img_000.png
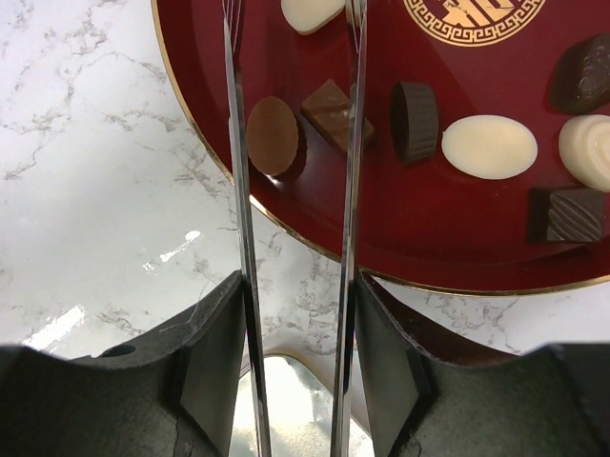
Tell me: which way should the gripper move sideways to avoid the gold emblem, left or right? left
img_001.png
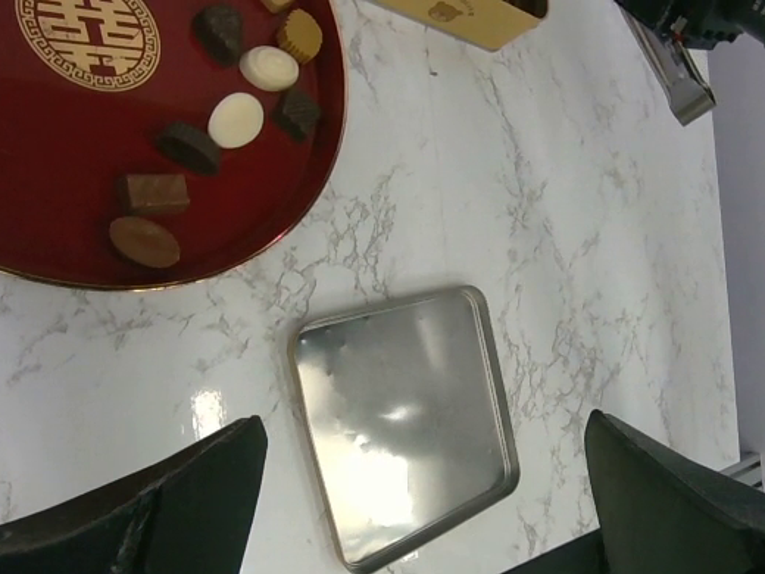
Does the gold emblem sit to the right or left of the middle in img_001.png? left
